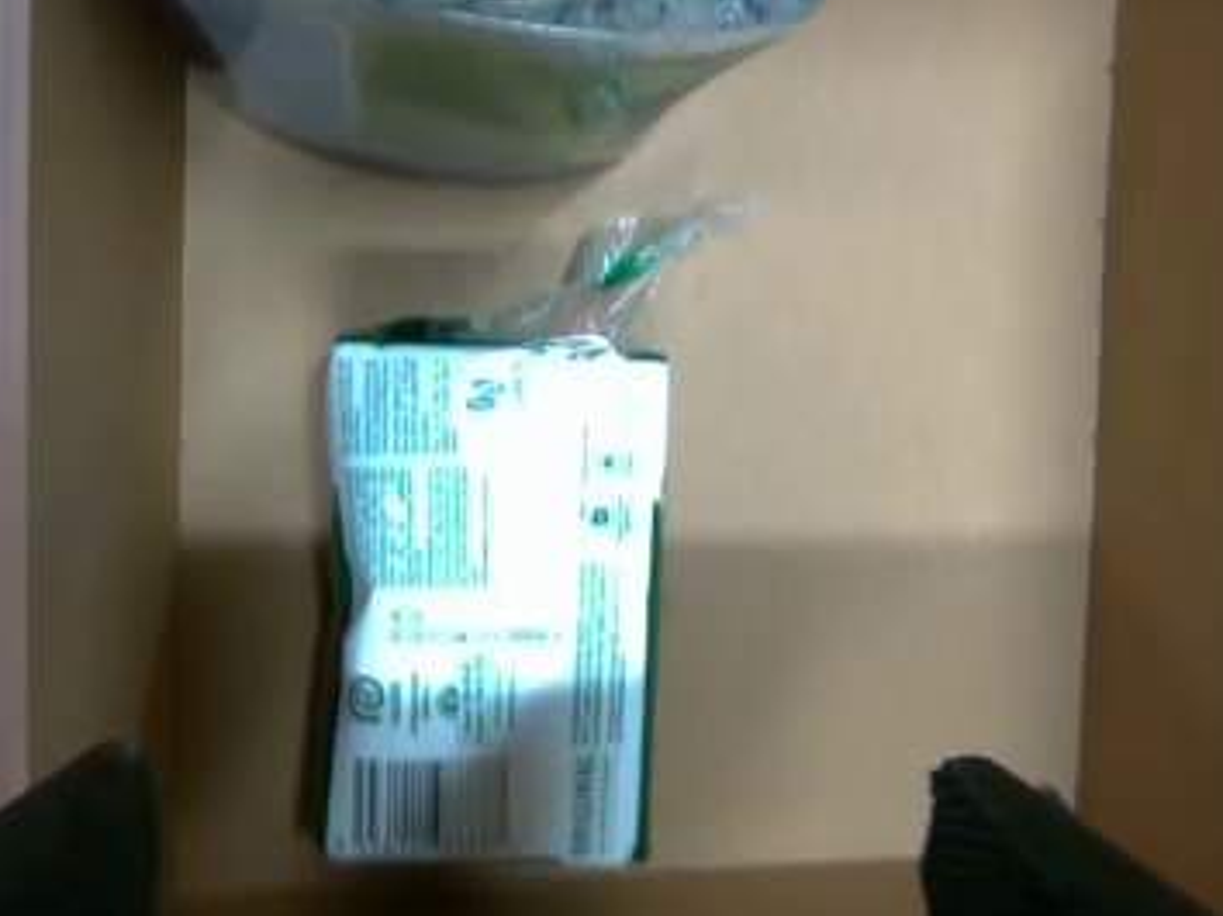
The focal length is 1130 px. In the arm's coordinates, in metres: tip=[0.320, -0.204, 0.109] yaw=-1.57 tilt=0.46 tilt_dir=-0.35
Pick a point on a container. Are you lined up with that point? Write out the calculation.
Container: at (1159, 340)
Where the gripper would land: (458, 594)
Offset right in the image ≈ 0.134 m
Offset up in the image ≈ 0.044 m
Image right, in the arm's axes = (cos(yaw), sin(yaw)) = (cos(-1.57), sin(-1.57)) = (0.001, -1.000)
Image up, in the arm's axes = (-sin(yaw), cos(yaw)) = (1.000, 0.001)
Move = offset right × image right + offset up × image up = 0.134 × (0.001, -1.000) + 0.044 × (1.000, 0.001) = (0.044, -0.134) m
New position = tip + move = (0.320, -0.204) + (0.044, -0.134) = (0.364, -0.338) m
Distance to move = √(0.044² + (-0.134)²) = 0.141 m
Lined up (within 0.02 m)? 0.141 ≥ 0.02, so no
